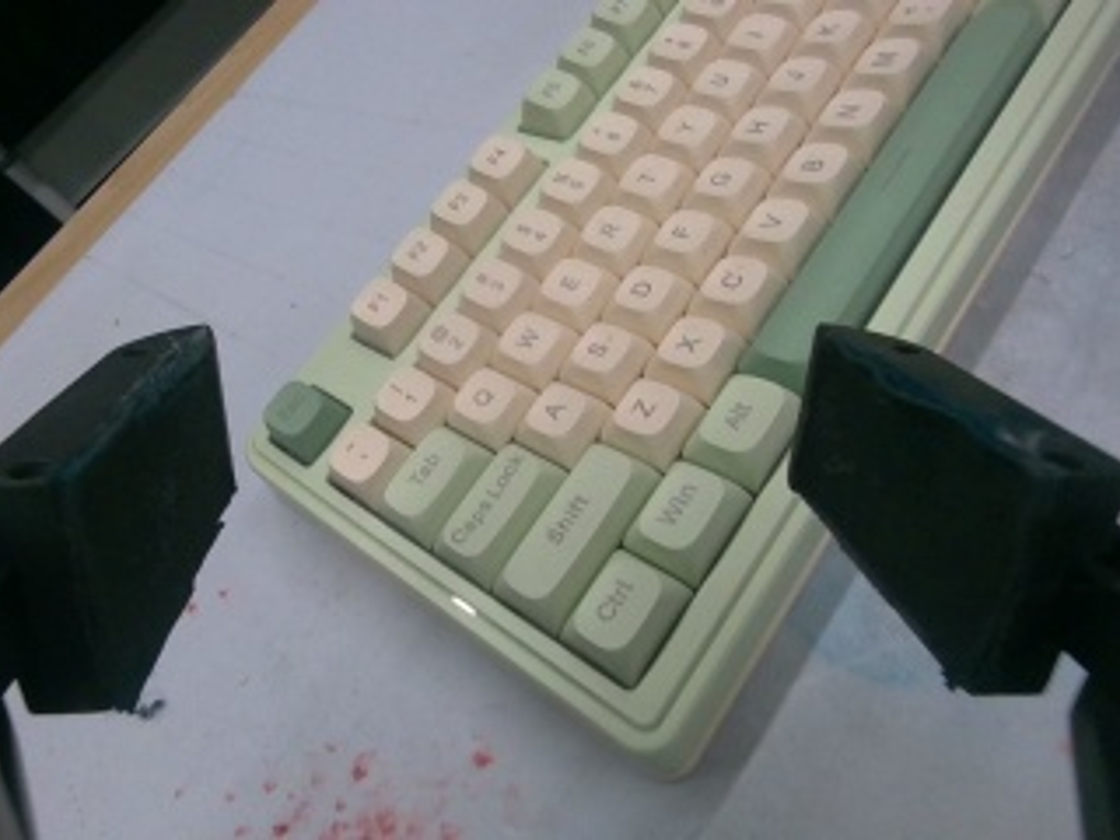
<question>To centre the keyboard near (x=764, y=162) by extending the frame, which side should I extend, left or right?</question>
<answer>right</answer>
<question>If a hand at the photo's centre retreats from the keyboard near (x=764, y=162), does it go right or left?</question>
<answer>left</answer>
